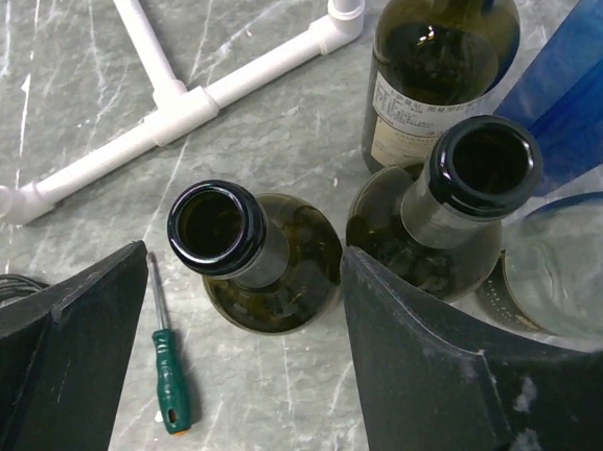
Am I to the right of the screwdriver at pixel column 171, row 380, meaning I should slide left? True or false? true
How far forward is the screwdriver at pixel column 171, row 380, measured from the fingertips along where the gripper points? 4.7 centimeters
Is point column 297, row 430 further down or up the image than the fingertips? down
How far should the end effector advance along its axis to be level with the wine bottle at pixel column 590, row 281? 2.9 centimeters
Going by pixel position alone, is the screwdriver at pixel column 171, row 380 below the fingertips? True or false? true
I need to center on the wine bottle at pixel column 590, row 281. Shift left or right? right
